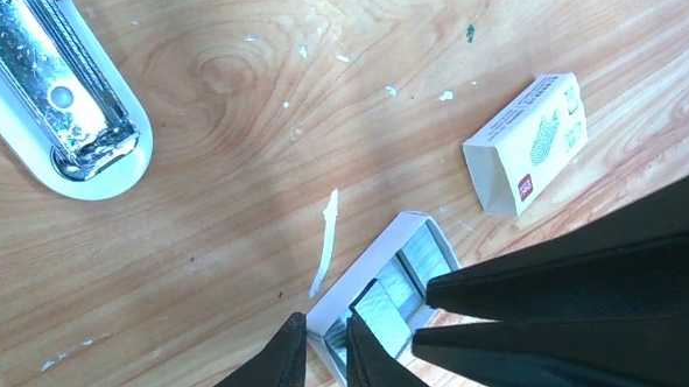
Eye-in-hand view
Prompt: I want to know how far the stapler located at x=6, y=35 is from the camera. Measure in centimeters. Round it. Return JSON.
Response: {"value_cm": 9}

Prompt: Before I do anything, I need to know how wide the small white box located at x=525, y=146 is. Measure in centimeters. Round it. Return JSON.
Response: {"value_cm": 3}

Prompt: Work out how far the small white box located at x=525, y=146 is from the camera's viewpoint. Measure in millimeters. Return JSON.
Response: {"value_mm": 182}

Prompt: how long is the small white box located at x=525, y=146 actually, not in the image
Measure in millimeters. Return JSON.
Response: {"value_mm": 56}

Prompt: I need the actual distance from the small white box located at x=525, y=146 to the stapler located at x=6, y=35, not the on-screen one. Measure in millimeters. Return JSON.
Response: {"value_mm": 159}

